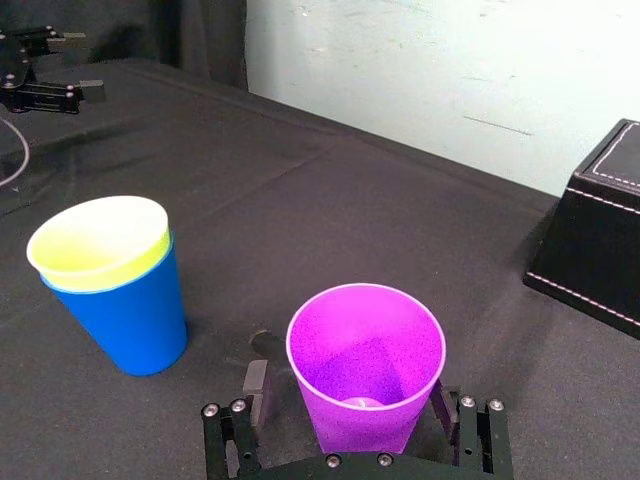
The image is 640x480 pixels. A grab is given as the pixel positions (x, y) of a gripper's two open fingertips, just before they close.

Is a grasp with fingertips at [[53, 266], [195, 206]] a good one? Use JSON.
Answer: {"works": false, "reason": "slips"}

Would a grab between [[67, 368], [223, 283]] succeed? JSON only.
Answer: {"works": false, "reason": "slips"}

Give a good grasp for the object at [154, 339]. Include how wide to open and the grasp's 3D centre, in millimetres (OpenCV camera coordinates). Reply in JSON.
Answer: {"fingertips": [[30, 310], [196, 246]], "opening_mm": 86, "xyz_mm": [-109, 16, 211]}

